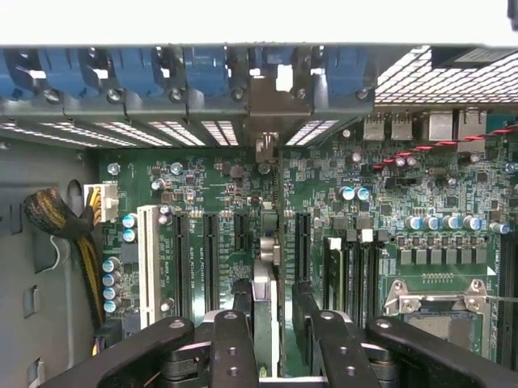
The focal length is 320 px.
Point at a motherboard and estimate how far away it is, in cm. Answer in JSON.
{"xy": [391, 229], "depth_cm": 21.7}
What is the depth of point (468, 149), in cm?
18.7
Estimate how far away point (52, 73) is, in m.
0.091
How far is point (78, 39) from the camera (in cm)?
6.3
